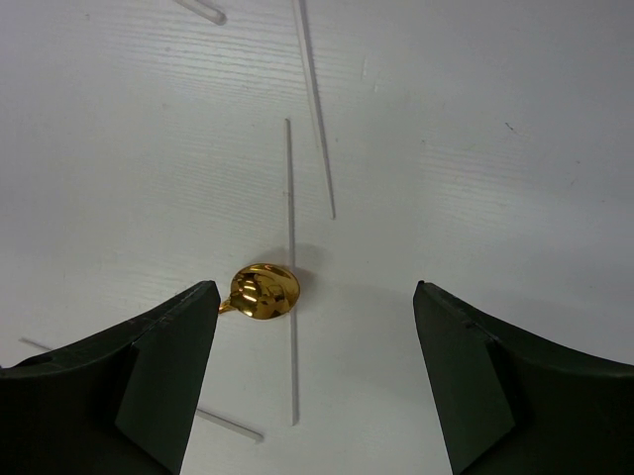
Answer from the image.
| point <497, 407> distance to camera | 79 mm |
| sensor-to-point <630, 325> distance | 249 mm |
| point <55, 210> distance from lens | 312 mm |
| estimated depth of point <367, 176> | 263 mm |
